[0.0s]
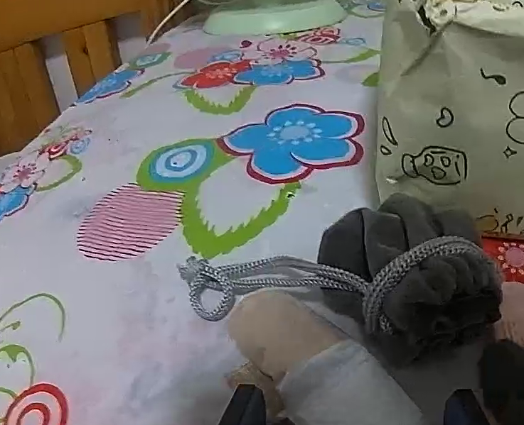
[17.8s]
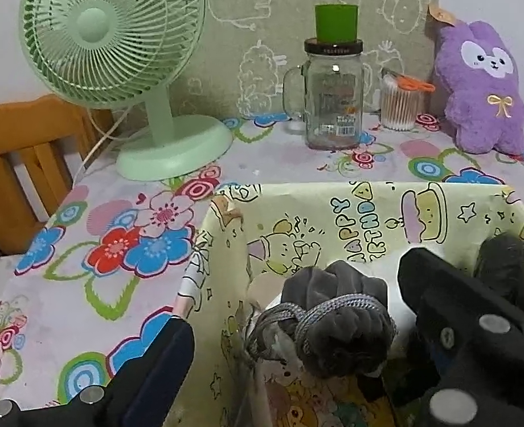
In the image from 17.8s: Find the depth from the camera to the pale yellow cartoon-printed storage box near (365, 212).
It's about 20.7 cm away.
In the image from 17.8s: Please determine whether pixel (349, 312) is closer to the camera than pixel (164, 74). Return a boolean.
true
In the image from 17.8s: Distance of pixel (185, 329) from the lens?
Roughly 10.7 cm from the viewpoint.
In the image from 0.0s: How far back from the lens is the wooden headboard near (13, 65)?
The wooden headboard near (13, 65) sits about 69.3 cm away.
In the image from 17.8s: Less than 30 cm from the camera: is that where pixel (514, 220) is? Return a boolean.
true
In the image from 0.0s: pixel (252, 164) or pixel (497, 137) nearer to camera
Pixel (497, 137), I think.
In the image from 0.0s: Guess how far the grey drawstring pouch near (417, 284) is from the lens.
Looks like 11.0 cm.
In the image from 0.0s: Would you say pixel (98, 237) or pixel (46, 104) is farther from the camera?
Pixel (46, 104), by depth.
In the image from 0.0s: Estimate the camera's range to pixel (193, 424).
It's roughly 12.1 cm from the lens.
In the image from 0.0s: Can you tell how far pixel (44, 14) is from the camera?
Around 62.5 cm.
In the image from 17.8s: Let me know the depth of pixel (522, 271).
About 15.2 cm.
